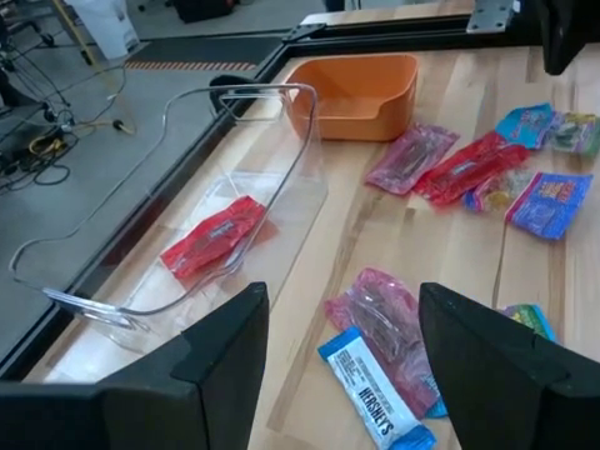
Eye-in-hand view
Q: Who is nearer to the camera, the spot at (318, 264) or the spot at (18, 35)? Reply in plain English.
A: The closer one is the spot at (318, 264).
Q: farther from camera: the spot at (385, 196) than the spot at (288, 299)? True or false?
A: true
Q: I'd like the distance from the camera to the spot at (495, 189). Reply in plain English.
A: Maybe 36.6 cm.
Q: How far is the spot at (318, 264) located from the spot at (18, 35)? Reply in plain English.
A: About 528.9 cm apart.
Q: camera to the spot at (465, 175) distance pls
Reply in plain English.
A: It's 38.2 cm away.
